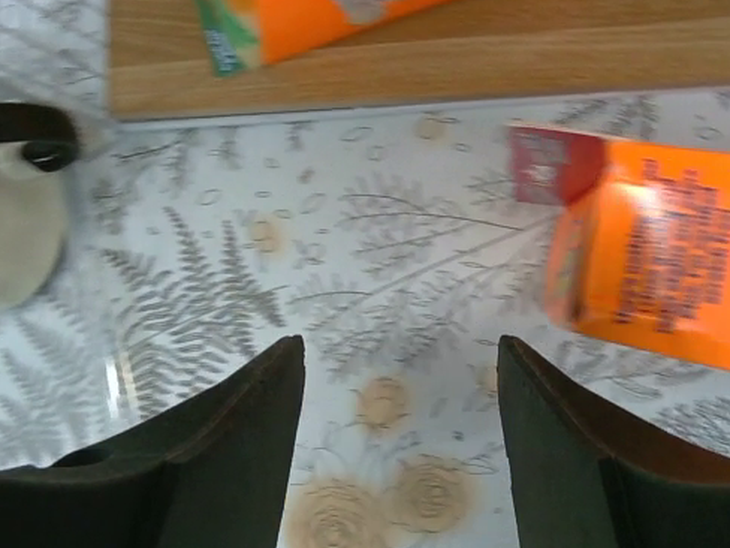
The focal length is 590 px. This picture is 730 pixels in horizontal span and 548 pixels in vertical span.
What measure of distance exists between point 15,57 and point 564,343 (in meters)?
0.27

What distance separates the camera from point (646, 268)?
0.344 feet

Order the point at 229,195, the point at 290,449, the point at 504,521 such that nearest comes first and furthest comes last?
the point at 290,449 → the point at 504,521 → the point at 229,195

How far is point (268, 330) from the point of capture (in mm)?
239

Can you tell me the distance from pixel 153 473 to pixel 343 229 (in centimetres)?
16.8

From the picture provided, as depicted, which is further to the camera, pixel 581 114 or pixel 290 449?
pixel 581 114

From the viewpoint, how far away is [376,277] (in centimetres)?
22.7

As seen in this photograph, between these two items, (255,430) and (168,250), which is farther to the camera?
(168,250)

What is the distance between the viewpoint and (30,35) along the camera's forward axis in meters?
0.27

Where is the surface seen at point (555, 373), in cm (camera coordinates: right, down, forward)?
(3.7, 1.9, 11.3)

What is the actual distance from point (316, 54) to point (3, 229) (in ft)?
0.43

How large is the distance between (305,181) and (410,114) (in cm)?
4.9

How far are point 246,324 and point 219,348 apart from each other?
0.051ft

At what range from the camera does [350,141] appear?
0.23 metres

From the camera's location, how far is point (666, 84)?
19.1cm

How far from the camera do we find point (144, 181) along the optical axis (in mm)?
254

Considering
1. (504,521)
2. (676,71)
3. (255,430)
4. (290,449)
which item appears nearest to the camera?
(255,430)

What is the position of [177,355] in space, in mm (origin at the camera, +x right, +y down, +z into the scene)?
(-78, 34, 250)

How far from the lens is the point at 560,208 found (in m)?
0.21

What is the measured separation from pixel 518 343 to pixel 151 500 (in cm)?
9.3

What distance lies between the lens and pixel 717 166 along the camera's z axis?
0.331ft

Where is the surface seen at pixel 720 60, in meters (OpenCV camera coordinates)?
(0.116, -0.070, 0.183)
